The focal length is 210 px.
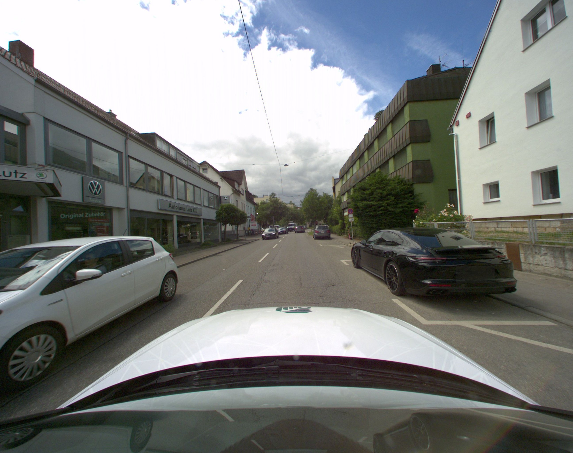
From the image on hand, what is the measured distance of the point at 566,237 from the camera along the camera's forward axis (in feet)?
15.9

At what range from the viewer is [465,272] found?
366 centimetres

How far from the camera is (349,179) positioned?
105 ft

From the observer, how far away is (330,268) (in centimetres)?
726

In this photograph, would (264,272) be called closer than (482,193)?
Yes

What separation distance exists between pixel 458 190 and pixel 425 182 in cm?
421

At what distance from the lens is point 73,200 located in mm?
9764

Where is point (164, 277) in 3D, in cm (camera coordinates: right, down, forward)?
(-271, 110, 459)

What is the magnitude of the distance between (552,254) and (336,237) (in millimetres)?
18791

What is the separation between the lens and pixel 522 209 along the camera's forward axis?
804 cm

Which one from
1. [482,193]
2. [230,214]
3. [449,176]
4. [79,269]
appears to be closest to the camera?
[79,269]

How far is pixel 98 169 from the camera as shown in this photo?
40.2ft

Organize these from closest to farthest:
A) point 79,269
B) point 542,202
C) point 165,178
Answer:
1. point 79,269
2. point 542,202
3. point 165,178

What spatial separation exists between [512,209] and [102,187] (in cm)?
1872

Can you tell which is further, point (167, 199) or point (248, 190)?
point (248, 190)

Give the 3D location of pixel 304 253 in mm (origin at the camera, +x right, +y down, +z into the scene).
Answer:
(725, 1478, 11472)

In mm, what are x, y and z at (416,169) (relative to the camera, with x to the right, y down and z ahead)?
(8724, -3831, 14871)

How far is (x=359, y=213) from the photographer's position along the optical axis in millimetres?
16305

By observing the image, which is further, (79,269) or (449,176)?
(449,176)

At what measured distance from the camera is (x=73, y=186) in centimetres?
982

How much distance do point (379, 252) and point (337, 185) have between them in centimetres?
5202

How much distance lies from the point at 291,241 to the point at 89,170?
14325 millimetres

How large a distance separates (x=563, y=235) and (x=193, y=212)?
22.7 meters
